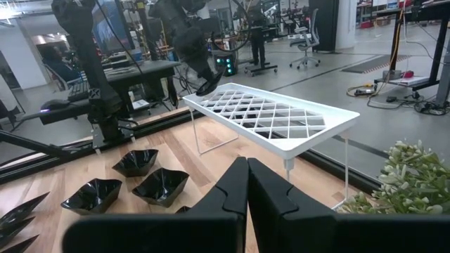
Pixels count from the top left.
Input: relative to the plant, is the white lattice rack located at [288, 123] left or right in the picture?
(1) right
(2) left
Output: 2
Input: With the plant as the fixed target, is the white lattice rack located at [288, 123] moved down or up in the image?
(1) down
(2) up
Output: 1
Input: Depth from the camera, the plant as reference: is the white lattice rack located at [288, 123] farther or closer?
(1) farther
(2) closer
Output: 1
